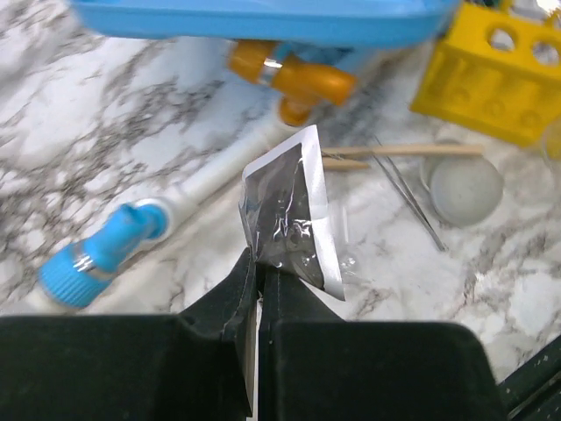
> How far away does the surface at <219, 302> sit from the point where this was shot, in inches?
Roughly 3.4 inches.
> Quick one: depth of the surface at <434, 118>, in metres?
Roughly 0.329 metres.
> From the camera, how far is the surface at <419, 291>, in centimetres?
Roughly 29.7 centimetres.
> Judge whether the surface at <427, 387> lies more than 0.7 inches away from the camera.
Yes.
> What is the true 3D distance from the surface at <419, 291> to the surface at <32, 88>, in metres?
Roughly 0.467 metres.
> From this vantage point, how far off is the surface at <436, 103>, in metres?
Roughly 0.319 metres.
